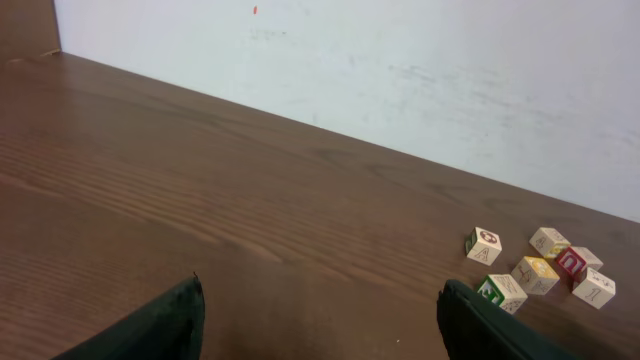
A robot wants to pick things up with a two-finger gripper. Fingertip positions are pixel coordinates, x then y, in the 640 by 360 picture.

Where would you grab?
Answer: [[458, 243], [499, 258]]

